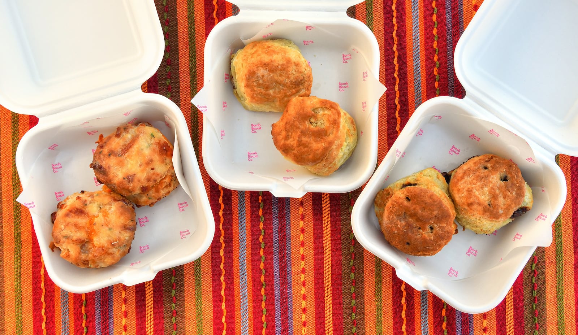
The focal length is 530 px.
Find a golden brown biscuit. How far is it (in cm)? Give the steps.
Pixel: (417, 213)
Opposite edges: (411, 174), (422, 255)
Apparent size = sqrt((422 - 411)**2 + (255 - 174)**2) = 82 px
Real size ~ 6.8 cm
Depth = focal length * real size / apparent size = 530 * 6.8 / 82 = 44.0 cm
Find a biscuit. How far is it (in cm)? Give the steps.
Pixel: (136, 163)
Opposite edges: (99, 136), (172, 190)
Apparent size = sqrt((172 - 99)**2 + (190 - 136)**2) = 91 px
Real size ~ 7.7 cm
Depth = focal length * real size / apparent size = 530 * 7.7 / 91 = 44.8 cm
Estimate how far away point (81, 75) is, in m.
0.46
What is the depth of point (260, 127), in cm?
49.0
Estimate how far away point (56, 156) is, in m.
0.47
